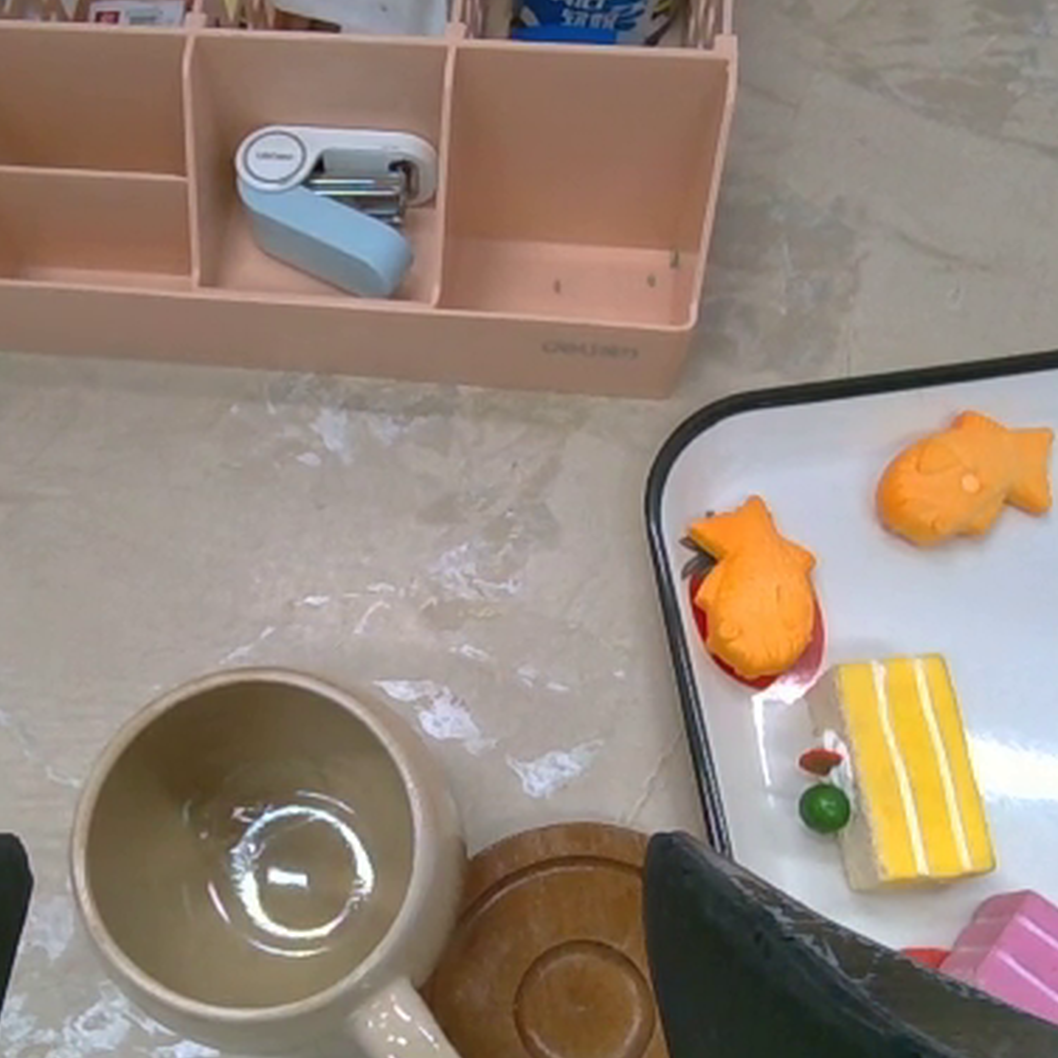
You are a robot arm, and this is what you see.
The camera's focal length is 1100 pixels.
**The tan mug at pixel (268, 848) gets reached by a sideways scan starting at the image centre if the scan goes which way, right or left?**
left

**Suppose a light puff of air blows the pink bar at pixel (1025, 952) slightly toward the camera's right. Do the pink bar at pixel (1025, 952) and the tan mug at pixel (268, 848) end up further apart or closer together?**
further apart

